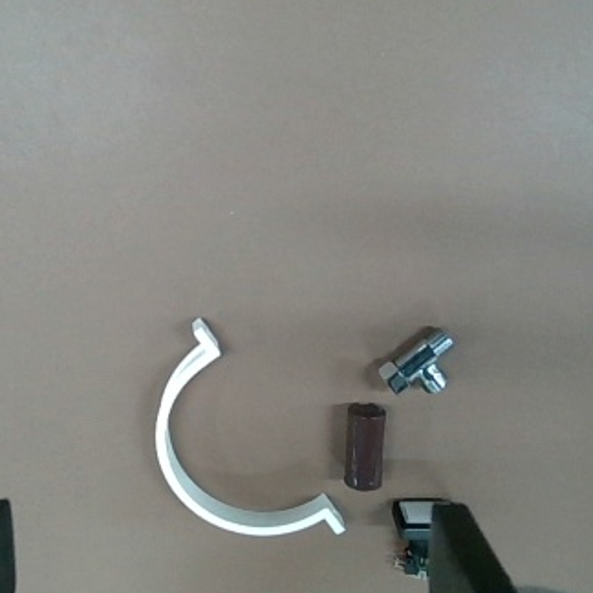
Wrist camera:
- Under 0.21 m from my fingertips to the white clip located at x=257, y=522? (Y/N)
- N
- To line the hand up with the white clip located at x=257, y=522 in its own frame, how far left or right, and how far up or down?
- 0.003 m right, then 0.166 m down
